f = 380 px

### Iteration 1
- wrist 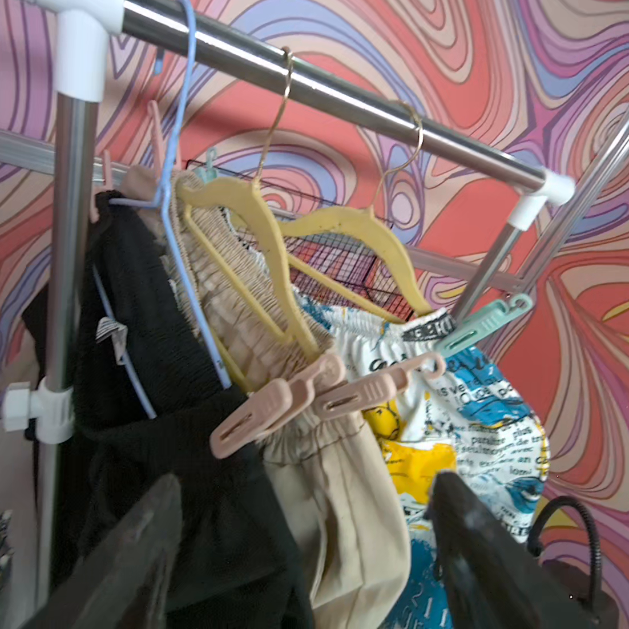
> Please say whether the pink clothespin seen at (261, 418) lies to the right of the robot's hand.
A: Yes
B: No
B
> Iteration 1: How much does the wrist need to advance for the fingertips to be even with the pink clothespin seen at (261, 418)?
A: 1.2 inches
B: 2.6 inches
B

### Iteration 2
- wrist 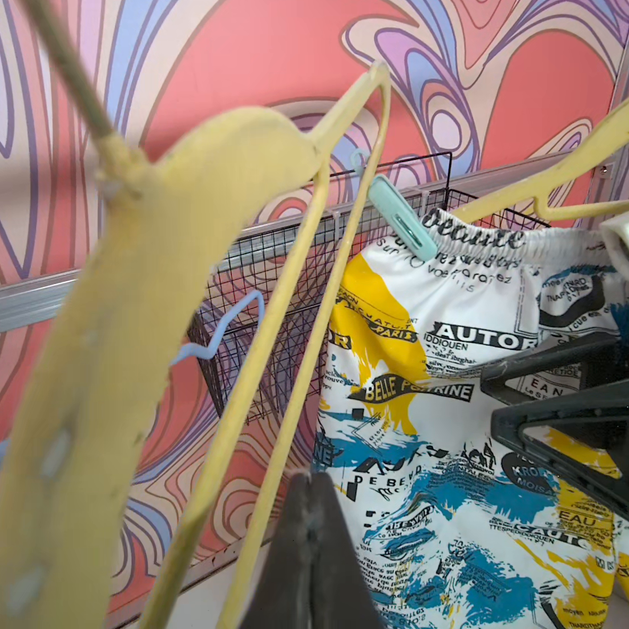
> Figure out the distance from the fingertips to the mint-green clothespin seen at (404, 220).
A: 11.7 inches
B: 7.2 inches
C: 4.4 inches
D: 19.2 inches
B
